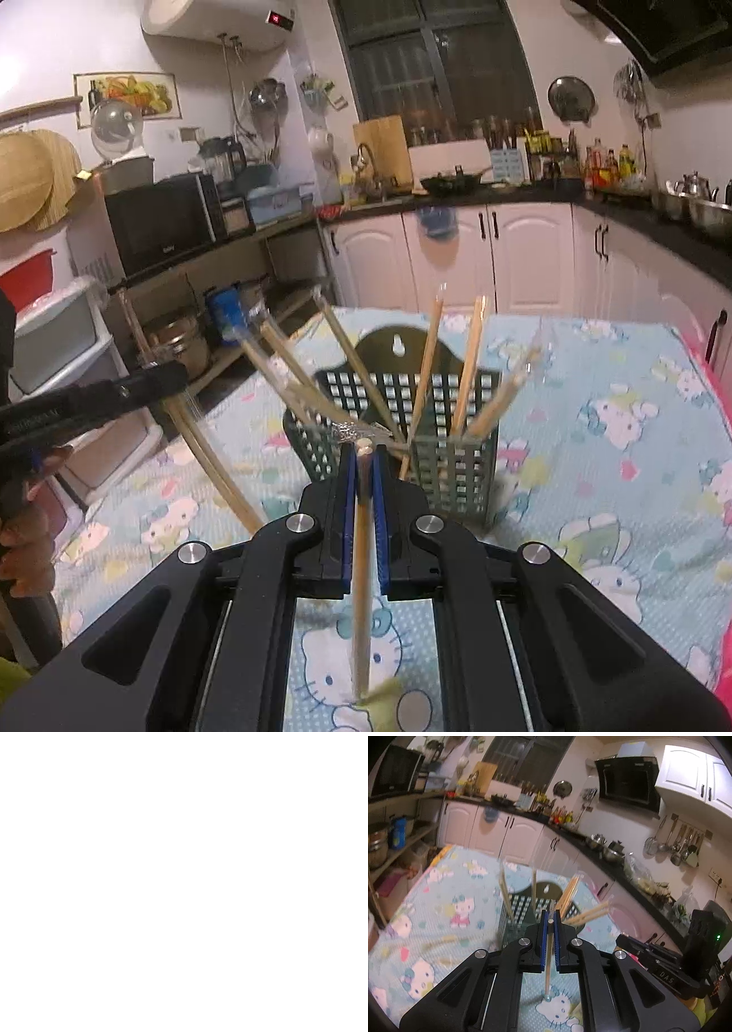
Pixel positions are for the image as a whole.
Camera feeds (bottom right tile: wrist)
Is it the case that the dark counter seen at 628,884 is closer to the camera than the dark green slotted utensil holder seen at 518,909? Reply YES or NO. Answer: NO.
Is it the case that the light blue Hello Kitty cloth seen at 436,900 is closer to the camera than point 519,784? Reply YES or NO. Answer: YES.
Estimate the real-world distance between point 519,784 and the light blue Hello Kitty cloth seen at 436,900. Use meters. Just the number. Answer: 2.039
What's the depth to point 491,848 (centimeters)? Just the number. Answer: 155.1
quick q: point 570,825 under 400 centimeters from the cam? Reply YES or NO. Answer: YES.
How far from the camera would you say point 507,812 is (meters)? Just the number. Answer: 1.366
